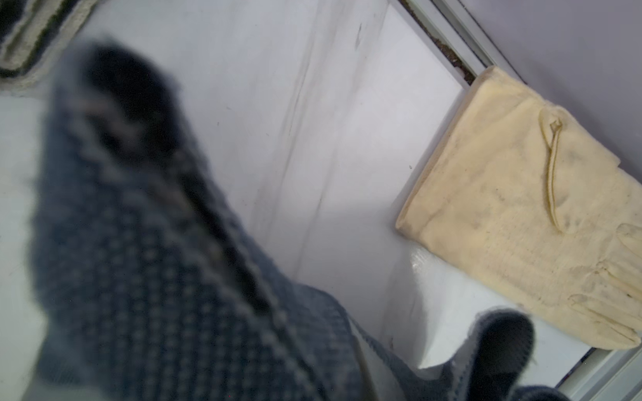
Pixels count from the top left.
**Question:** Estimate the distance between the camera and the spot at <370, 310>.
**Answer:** 20.8 centimetres

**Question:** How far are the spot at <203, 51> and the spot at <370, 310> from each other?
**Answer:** 21.9 centimetres

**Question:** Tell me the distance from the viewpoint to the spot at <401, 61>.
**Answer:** 19.1 centimetres

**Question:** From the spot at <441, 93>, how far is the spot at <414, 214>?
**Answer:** 8.6 centimetres

